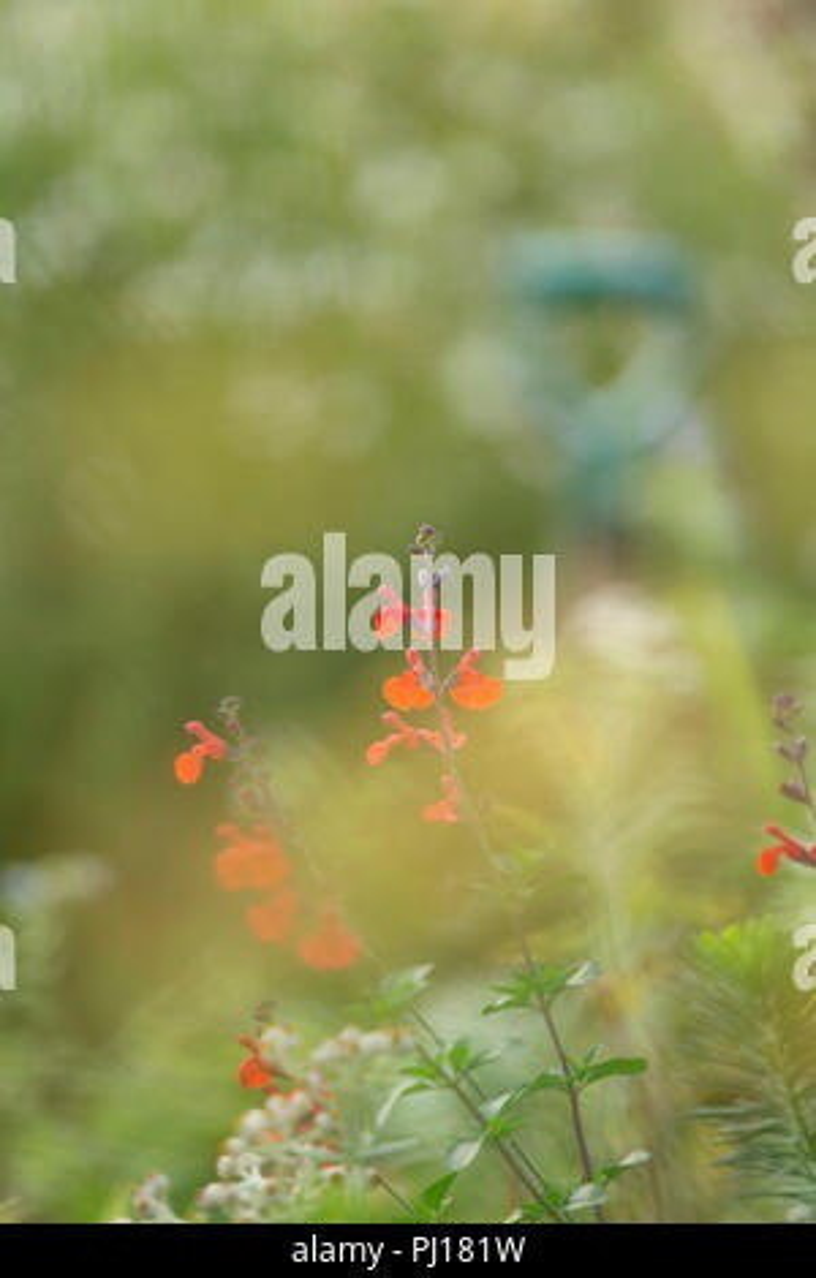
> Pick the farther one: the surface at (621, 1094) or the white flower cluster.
the surface at (621, 1094)
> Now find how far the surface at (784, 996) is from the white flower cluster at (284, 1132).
~13.5 cm
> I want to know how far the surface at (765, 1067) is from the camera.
~51.9 cm
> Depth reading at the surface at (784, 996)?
~51.4 cm
